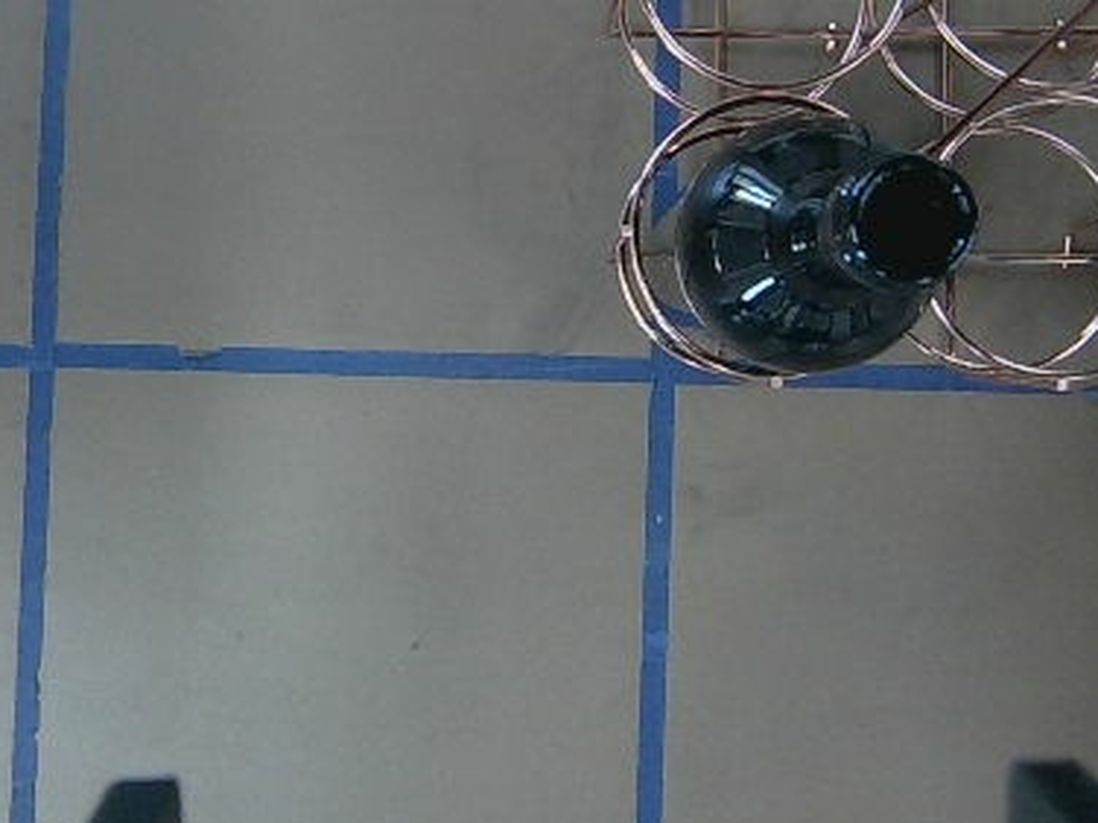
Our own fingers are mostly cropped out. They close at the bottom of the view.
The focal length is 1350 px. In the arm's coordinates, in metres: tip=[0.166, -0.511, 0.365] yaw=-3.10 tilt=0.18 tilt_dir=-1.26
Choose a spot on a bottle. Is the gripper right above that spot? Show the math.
Bottle: at (819, 237)
Where the gripper would land: (568, 532)
Offset right in the picture: about 0.056 m
Offset up in the picture: about 0.084 m
Picture right, in the arm's axes = (cos(yaw), sin(yaw)) = (cos(-3.10), sin(-3.10)) = (-0.999, -0.042)
Picture up, in the arm's axes = (-sin(yaw), cos(yaw)) = (0.042, -0.999)
Move = offset right * picture right + offset up * picture up = 0.056 * (-0.999, -0.042) + 0.084 * (0.042, -0.999) = (-0.052, -0.086) m
Goal = tip + move = (0.166, -0.511) + (-0.052, -0.086) = (0.114, -0.597) m
Distance to move = sqrt((-0.052)^2 + (-0.086)^2) = 0.100 m
Lined up (within 0.02 m)? 0.100 >= 0.02, so no
